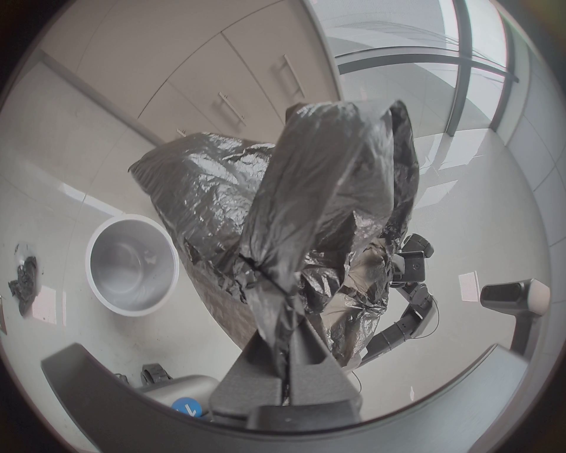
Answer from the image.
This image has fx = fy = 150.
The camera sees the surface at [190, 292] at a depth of 58.8 cm.
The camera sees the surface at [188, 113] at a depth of 41.0 cm.
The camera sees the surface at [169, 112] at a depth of 38.3 cm.
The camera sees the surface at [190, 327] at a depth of 52.8 cm.
